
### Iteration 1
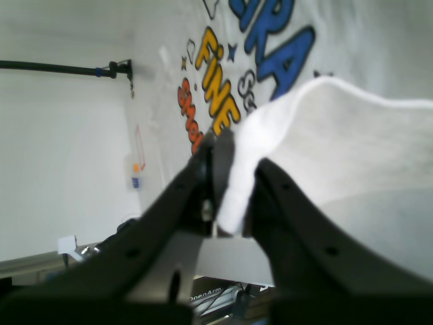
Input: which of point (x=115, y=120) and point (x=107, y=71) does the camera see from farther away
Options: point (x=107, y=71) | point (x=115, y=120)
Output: point (x=115, y=120)
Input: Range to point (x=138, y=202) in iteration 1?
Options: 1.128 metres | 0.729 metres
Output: 1.128 metres

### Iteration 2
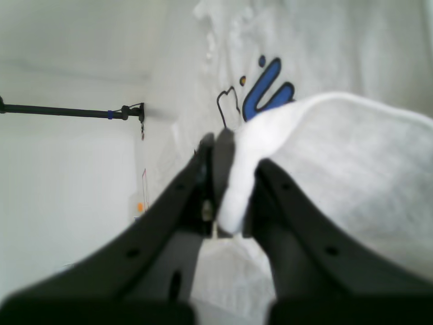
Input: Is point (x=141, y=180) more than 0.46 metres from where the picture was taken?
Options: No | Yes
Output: Yes
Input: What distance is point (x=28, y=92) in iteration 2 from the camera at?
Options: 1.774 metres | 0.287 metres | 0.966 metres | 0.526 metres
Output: 0.966 metres
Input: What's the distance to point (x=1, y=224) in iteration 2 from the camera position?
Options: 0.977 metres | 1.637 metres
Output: 0.977 metres
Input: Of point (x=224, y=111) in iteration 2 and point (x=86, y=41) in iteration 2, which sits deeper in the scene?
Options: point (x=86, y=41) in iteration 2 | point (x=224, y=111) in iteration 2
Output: point (x=86, y=41) in iteration 2
